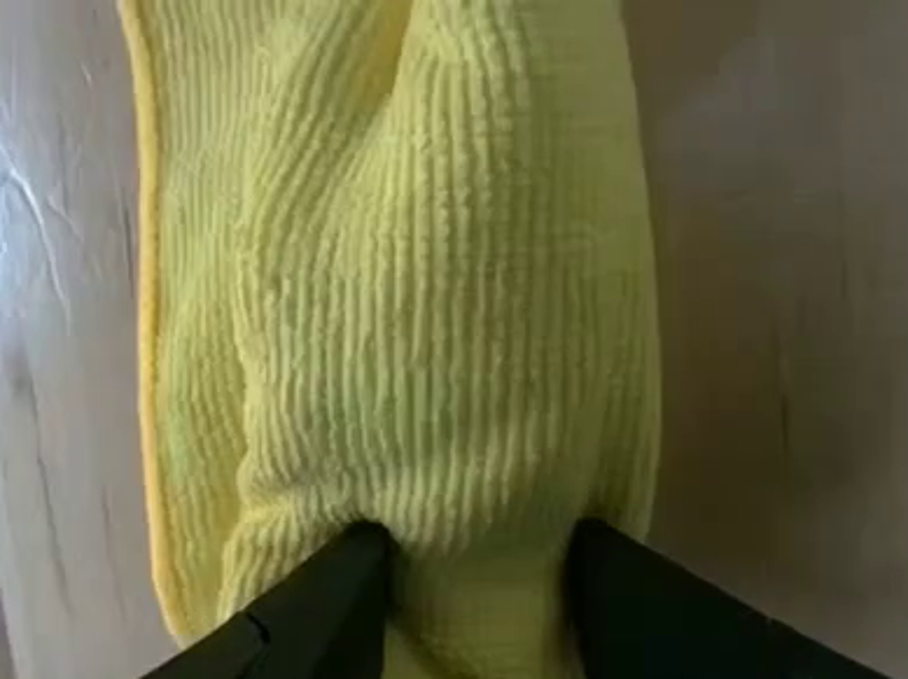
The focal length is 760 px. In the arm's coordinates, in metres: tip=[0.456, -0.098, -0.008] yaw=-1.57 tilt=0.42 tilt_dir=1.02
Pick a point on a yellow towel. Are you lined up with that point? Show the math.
Yellow towel: pixel (402, 341)
Going straight down, the gripper lands at: (496, 557)
Error right in the picture ~ -0.006 m
Error up in the picture ~ 0.032 m
Picture right, in the arm's axes = (cos(yaw), sin(yaw)) = (cos(-1.57), sin(-1.57)) = (0.001, -1.000)
Picture up, in the arm's axes = (-sin(yaw), cos(yaw)) = (1.000, 0.001)
Move = error right * picture right + error up * picture up = -0.006 * (0.001, -1.000) + 0.032 * (1.000, 0.001) = (0.032, 0.006) m
Target = tip + move = (0.456, -0.098) + (0.032, 0.006) = (0.488, -0.092) m
Length of the move = sqrt(0.032**2 + 0.006**2) = 0.033 m
Lined up (within 0.02 m)? 0.033 >= 0.02, so no
